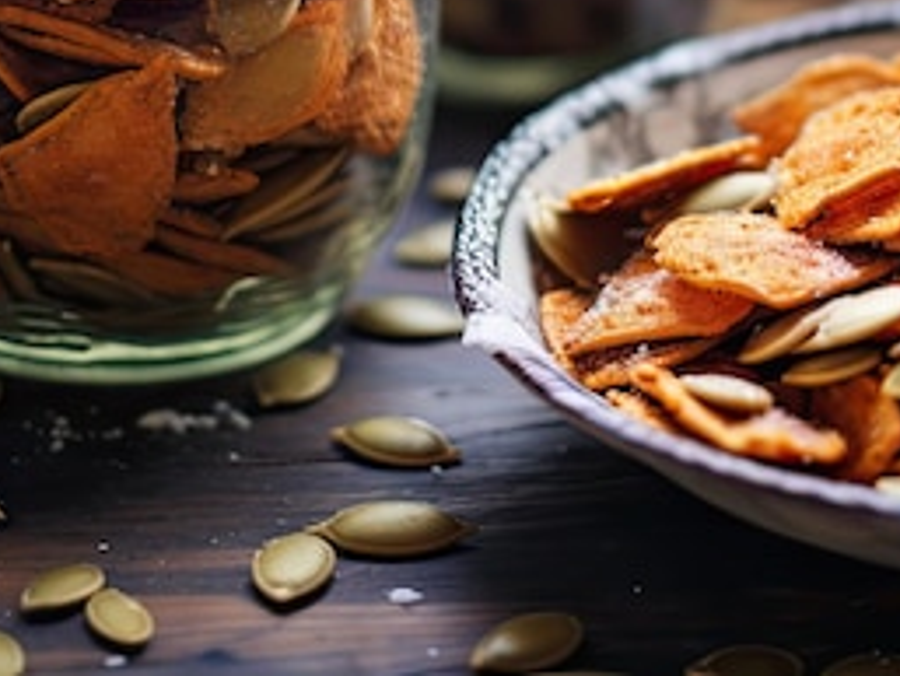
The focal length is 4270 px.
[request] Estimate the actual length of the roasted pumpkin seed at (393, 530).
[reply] I'd guess 2.6 centimeters.
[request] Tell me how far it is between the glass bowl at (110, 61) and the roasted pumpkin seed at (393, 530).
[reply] 8.5 centimeters
